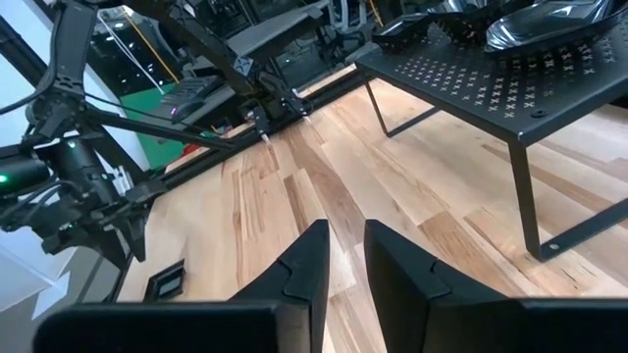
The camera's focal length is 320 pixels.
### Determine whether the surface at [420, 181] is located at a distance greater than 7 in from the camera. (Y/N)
Y

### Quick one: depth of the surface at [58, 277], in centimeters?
approximately 286.5 cm

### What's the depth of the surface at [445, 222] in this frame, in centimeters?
approximately 34.5 cm

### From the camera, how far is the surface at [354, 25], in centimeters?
approximately 326.1 cm

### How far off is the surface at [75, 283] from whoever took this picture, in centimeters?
approximately 264.2 cm

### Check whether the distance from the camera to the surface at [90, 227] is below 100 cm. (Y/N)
Y

